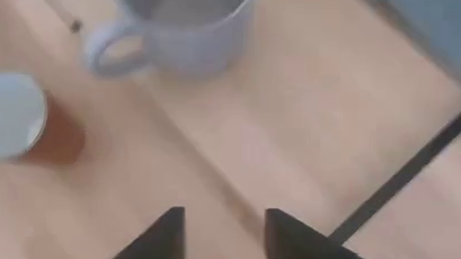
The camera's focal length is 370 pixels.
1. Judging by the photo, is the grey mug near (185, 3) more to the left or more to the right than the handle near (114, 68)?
right
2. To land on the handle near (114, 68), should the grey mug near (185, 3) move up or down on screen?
down
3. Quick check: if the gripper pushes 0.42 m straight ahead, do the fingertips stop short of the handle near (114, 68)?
No
